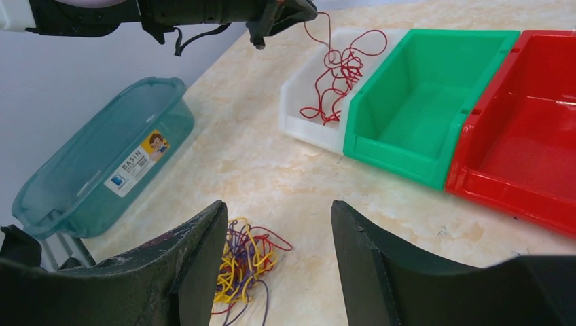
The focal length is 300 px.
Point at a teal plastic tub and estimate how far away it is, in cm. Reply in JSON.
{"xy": [413, 103], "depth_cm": 39.8}
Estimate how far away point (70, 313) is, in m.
0.045
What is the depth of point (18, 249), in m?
0.297
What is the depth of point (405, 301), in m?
0.061
